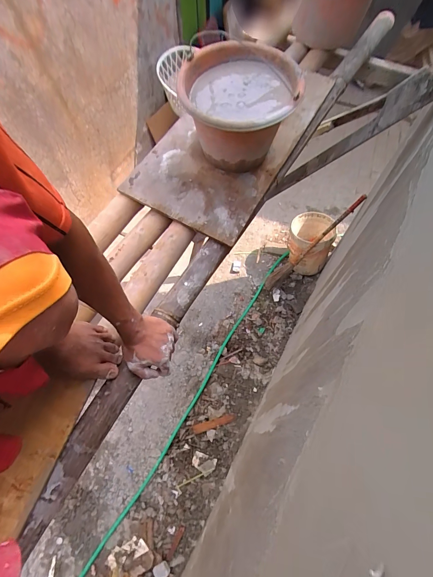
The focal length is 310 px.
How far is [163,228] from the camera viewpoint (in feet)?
2.29

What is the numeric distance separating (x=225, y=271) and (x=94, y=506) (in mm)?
1685

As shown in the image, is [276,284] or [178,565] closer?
[178,565]

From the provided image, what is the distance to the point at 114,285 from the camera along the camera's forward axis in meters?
0.45

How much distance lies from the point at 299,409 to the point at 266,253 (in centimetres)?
181.5

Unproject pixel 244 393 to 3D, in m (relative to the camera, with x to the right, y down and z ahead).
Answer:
(0.186, 0.687, 2.045)

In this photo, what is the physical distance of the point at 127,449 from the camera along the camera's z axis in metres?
1.89

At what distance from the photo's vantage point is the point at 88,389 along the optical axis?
0.54m

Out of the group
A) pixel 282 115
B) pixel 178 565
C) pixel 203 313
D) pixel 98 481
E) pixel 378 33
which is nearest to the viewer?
pixel 282 115

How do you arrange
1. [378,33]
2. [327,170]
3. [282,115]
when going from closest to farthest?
[282,115] → [378,33] → [327,170]

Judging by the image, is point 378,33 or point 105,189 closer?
point 378,33

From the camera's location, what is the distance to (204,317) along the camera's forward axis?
227.1cm

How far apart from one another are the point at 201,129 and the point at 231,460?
1.85m

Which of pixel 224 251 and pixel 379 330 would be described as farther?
pixel 224 251

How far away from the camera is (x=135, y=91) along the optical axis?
2.32 metres

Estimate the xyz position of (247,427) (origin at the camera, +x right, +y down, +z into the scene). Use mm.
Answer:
(196, 864, 1935)

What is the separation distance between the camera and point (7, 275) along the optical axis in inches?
7.39

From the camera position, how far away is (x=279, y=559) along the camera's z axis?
0.52m

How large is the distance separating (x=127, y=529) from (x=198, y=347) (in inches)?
42.63

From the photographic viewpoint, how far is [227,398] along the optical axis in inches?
80.36

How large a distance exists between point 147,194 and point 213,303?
164.9 cm

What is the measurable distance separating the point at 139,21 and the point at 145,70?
273 millimetres

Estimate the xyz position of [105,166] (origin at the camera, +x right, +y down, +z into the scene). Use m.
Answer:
(-0.807, -0.891, 2.274)
